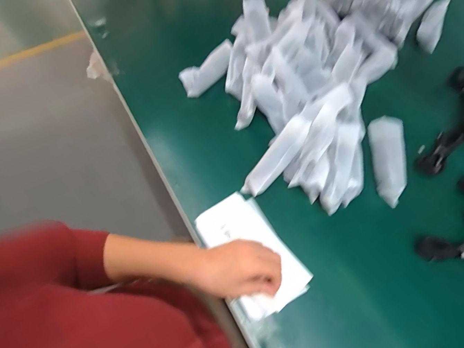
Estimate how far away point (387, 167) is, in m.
0.45
